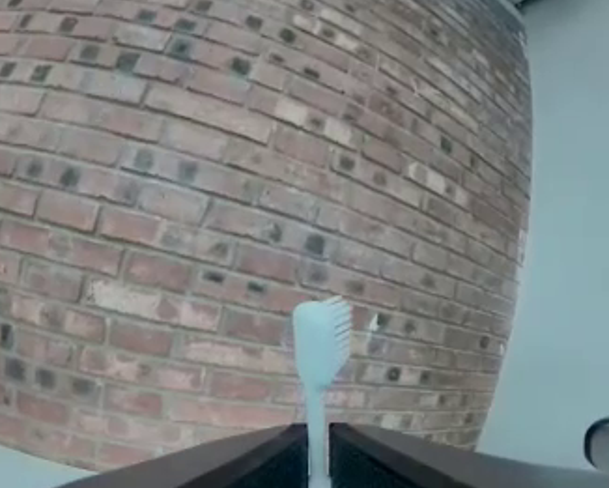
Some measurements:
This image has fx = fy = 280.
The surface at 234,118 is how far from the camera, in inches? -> The camera is 19.9in from the surface at 234,118.
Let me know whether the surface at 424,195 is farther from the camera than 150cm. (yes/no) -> no
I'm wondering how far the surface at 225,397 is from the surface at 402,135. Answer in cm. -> roughly 67.2cm
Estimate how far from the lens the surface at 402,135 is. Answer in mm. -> 630mm.
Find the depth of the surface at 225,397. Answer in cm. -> Roughly 45.9cm.
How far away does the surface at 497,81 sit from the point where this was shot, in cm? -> 80.0cm or so.
